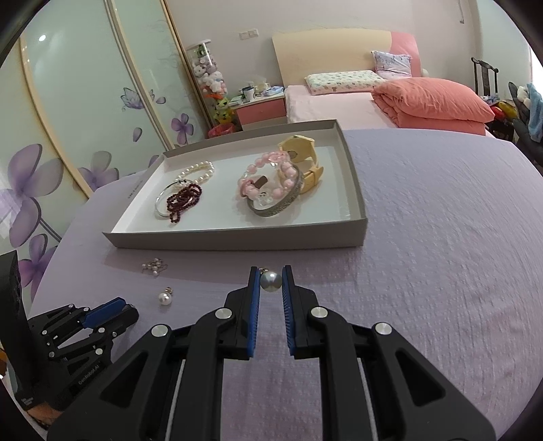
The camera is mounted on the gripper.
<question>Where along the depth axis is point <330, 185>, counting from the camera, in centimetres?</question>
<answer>Approximately 22.6 centimeters.</answer>
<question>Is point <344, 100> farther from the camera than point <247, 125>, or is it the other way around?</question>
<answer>Point <247, 125>.</answer>
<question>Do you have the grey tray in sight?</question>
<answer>Yes.</answer>
